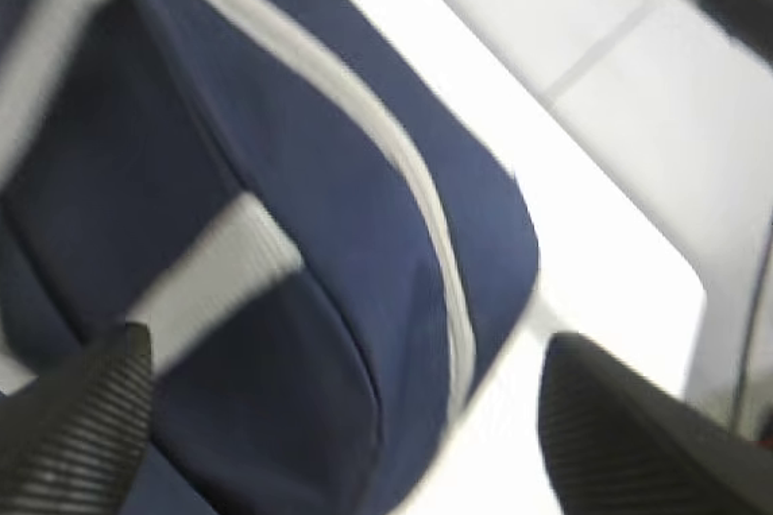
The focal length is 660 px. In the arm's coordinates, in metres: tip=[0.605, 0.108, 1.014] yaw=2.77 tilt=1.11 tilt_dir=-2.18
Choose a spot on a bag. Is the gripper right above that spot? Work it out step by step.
Bag: pixel (248, 193)
Where the gripper would land: below the picture
Error right in the picture ≈ -0.019 m
Error up in the picture ≈ 0.058 m
Picture right, in the arm's axes = (cos(yaw), sin(yaw)) = (cos(2.77), sin(2.77)) = (-0.932, 0.363)
Picture up, in the arm's axes = (-sin(yaw), cos(yaw)) = (-0.363, -0.932)
Move = error right · picture right + error up · picture up = -0.019 · (-0.932, 0.363) + 0.058 · (-0.363, -0.932) = (-0.003, -0.061) m
Target = tip + move = (0.605, 0.108) + (-0.003, -0.061) = (0.602, 0.047) m
Distance to move = √((-0.003)² + (-0.061)²) = 0.061 m
Lined up (within 0.02 m)? 0.061 ≥ 0.02, so no
